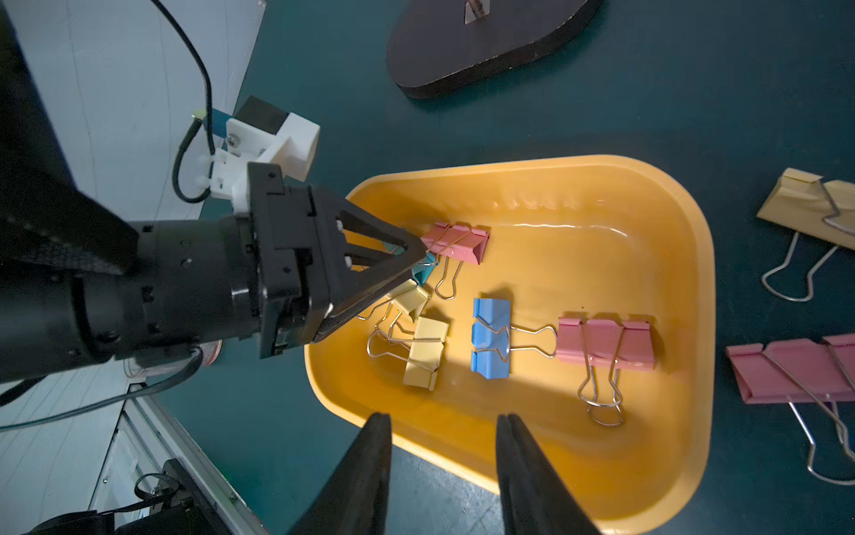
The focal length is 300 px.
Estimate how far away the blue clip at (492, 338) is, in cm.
22.1
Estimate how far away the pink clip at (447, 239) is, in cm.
26.1
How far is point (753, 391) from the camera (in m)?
0.152
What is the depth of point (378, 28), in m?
0.400
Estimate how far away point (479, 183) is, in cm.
20.7
